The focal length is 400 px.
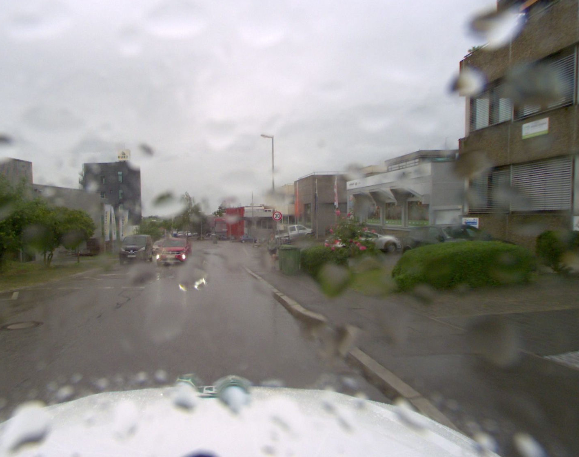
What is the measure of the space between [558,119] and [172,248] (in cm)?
1747

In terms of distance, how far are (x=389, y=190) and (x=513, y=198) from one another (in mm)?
15479

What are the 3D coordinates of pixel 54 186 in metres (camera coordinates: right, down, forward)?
(-25.33, -4.53, 38.44)

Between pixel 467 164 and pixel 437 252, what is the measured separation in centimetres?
956

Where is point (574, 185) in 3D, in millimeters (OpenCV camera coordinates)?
(8287, -1260, 14093)

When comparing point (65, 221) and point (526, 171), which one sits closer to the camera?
point (526, 171)

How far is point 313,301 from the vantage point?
8.45 metres

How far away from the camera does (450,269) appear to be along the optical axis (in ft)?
32.6

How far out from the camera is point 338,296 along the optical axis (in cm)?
888

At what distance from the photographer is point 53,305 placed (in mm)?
8433

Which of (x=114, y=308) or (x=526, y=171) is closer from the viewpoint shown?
(x=114, y=308)

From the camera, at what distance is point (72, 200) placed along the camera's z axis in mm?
42151

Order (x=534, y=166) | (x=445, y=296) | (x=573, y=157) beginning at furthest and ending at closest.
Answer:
1. (x=534, y=166)
2. (x=573, y=157)
3. (x=445, y=296)

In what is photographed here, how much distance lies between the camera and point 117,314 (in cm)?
743

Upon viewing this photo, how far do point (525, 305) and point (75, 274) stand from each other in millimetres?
15650

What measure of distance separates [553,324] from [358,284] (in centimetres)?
474

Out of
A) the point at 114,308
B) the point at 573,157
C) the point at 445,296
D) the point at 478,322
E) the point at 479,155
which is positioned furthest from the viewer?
the point at 479,155

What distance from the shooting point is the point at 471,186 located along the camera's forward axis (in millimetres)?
18643

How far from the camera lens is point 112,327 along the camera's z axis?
6417mm

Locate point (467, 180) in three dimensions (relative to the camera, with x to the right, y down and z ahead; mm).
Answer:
(7182, -1987, 18796)

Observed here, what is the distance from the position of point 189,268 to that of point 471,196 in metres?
12.8

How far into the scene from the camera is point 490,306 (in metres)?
7.82

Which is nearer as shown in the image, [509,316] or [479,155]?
[509,316]
